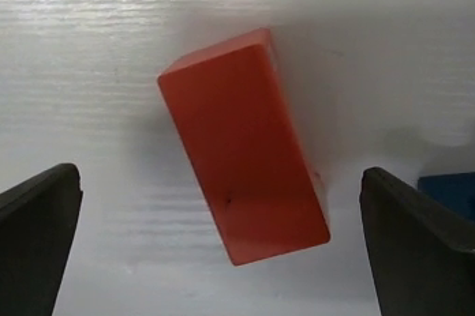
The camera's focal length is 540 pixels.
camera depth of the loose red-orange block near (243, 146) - 14 cm
